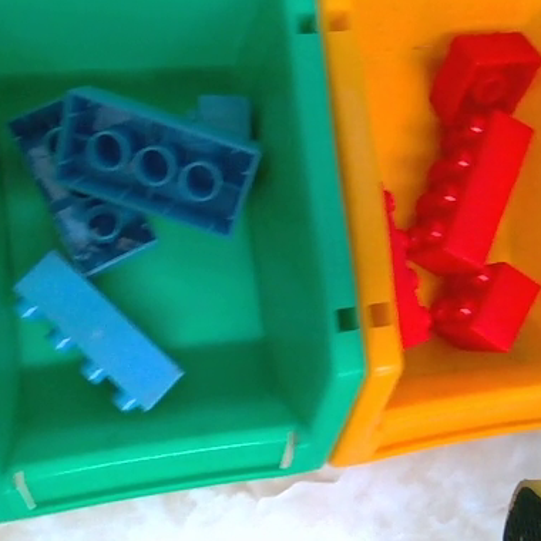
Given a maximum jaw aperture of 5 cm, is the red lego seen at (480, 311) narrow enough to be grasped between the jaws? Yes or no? Yes
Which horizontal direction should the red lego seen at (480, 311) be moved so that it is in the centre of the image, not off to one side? Left
